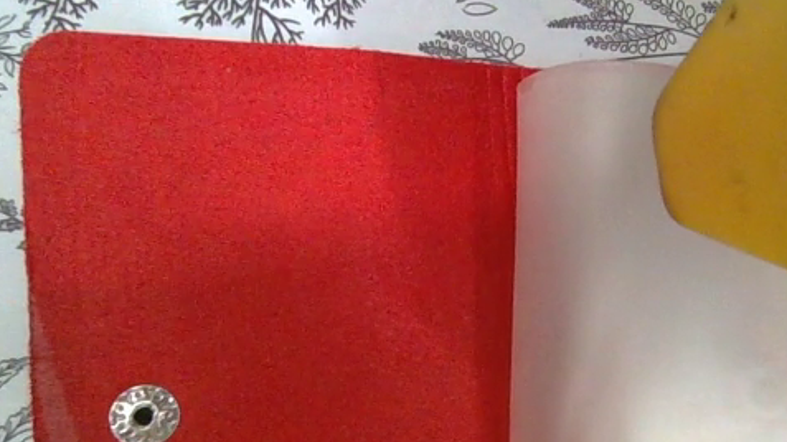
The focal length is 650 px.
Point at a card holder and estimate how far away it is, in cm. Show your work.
Position in the image: (269, 244)
Opposite edges: (32, 337), (508, 357)
Size in the image = √((508 − 32)² + (357 − 337)²) = 476 px
Actual size ≈ 7.0 cm
Distance = focal length × actual size / size in the image = 650 × 7.0 / 476 = 9.6 cm
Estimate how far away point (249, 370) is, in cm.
9.4
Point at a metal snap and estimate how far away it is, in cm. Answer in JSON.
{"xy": [144, 418], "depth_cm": 9.0}
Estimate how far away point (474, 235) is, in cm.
10.6
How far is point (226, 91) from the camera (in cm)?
10.1
